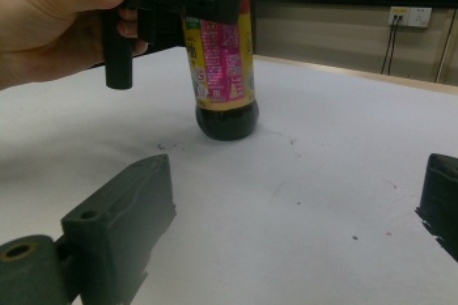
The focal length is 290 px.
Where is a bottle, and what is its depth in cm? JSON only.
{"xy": [217, 42], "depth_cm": 23.5}
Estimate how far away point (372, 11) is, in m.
1.37
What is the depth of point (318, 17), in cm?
151.3
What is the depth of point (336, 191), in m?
0.22
